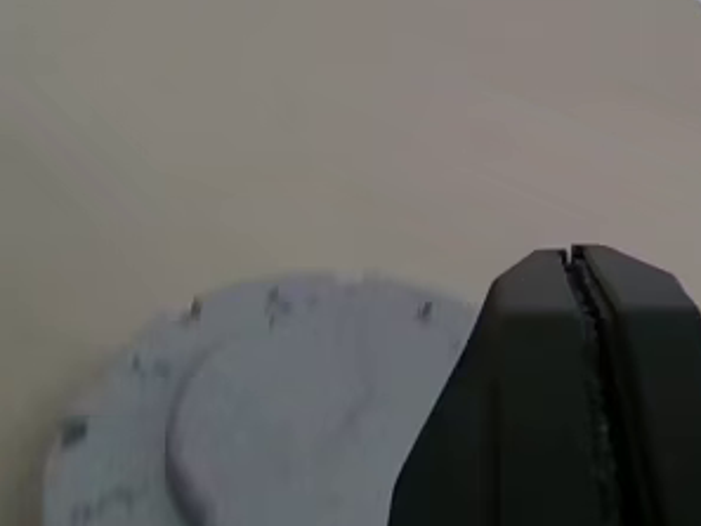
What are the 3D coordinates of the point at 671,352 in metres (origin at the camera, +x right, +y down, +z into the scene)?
(0.025, 0.007, 0.070)

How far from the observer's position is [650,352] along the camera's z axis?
70 millimetres

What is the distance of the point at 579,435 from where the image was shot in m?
0.063

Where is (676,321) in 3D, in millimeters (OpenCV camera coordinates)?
(27, 5, 74)

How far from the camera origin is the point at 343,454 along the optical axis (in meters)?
0.158

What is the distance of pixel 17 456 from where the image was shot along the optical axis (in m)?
0.183

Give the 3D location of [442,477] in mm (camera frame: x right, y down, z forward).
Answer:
(6, 15, 65)

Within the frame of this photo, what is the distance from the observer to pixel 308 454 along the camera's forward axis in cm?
15.8

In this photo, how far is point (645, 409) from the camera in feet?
0.213

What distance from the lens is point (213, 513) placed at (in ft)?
0.480

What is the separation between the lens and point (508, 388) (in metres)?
0.066

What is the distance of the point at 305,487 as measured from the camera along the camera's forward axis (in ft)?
0.501
